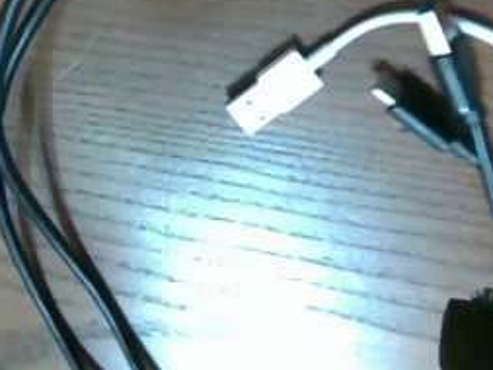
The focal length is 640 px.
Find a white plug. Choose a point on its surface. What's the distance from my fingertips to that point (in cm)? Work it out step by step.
Where the fingertips would meet: pixel (176, 328), depth ≈ 9.5 cm
White plug: pixel (287, 82), depth ≈ 18.5 cm
Ahead = object depth - fingertip depth = 18.5 - 9.5 = 9.0 cm
Right of the fingertips ≈ 3.1 cm
Down from the fingertips ≈ -4.0 cm
Total distance = √(ahead² + right² + down²) = √(9.0² + 3.1² + (-4.0)²) = 10.3 cm
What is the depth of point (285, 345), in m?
0.211
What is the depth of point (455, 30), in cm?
17.5
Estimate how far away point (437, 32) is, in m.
0.173
